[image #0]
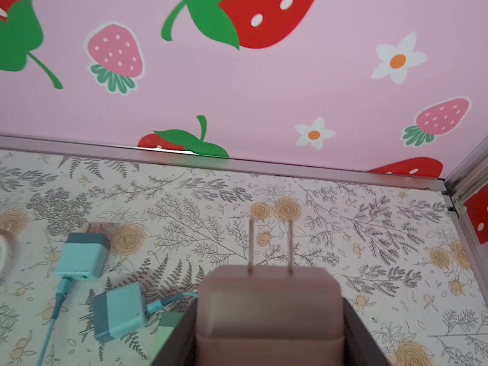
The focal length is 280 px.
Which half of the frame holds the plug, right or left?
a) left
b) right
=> a
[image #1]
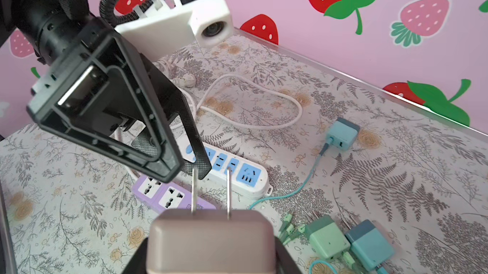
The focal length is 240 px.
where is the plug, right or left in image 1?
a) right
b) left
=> a
